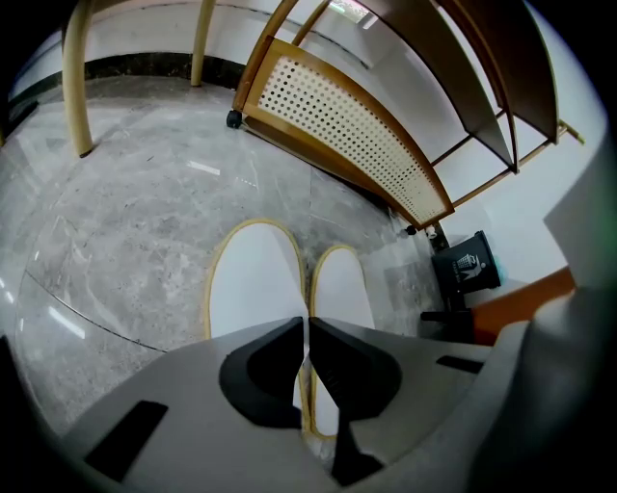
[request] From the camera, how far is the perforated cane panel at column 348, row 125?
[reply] Approximately 9in.
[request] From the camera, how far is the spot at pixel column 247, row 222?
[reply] Approximately 7in.
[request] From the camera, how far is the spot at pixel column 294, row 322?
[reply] Approximately 4in.
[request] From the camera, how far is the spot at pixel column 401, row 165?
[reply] Approximately 11in.
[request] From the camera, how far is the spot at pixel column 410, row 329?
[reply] Approximately 11in.
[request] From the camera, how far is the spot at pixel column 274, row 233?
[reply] Approximately 7in.
